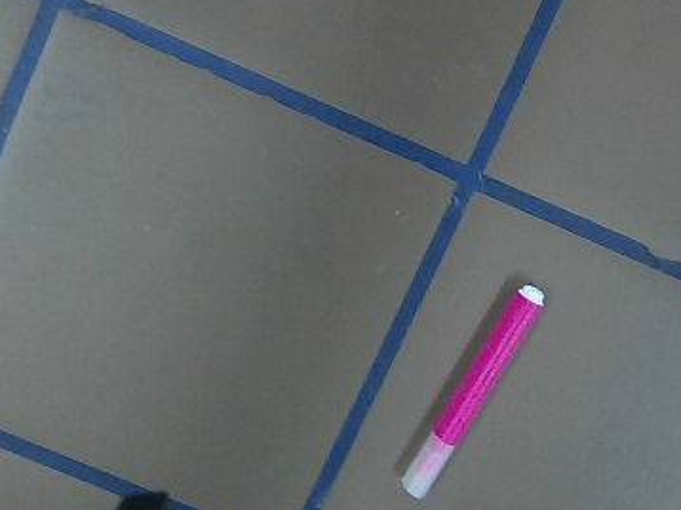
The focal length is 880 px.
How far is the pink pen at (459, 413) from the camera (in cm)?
49.6
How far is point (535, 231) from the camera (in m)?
0.479
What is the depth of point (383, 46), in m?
0.463
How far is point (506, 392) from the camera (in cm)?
49.3
